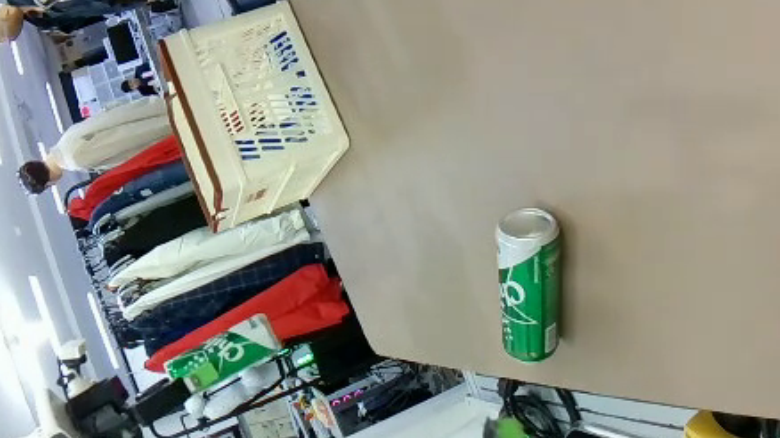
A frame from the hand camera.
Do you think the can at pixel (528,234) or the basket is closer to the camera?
Closer: the can
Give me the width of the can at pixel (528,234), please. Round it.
5 cm wide.
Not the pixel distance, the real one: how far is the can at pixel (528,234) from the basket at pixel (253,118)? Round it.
roughly 48 cm
